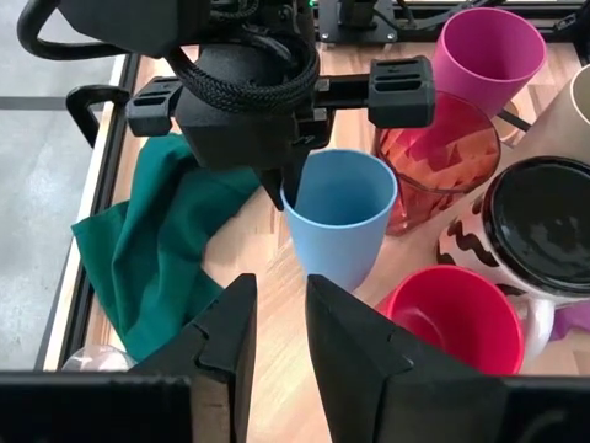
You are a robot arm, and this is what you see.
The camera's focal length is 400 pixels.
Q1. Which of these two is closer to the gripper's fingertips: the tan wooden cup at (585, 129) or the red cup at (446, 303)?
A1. red cup

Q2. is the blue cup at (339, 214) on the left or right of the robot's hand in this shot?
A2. right

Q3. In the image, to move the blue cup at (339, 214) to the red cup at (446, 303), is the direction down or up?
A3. down

